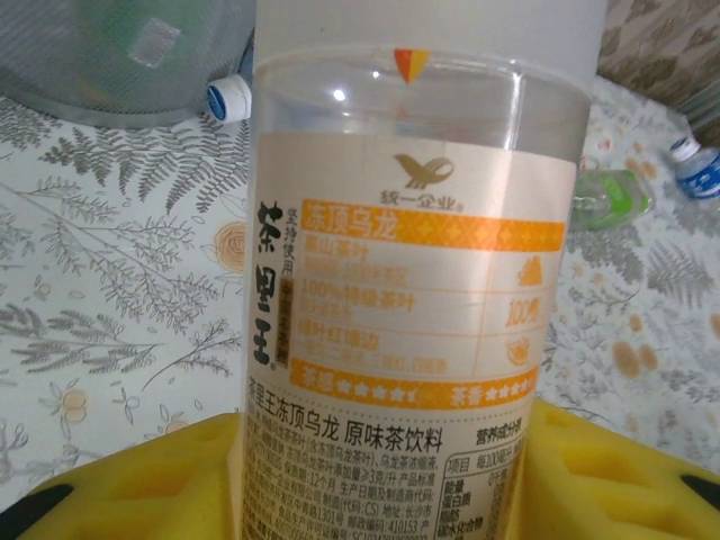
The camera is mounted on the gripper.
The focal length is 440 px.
depth at point (424,206) (inches)	2.3
depth reading for the orange-and-white label at (405,281) (inches)	2.4
proximity winner point (700,352) vs point (47,236)	point (47,236)
measured depth of point (282,266) (inches)	2.6
point (700,362) observed depth (inches)	20.4
Euclidean the orange-and-white label at (405,281)–point (282,266) (inches)	0.7
point (345,172) z-depth (inches)	2.3
point (528,336) depth from viewpoint (inches)	2.7
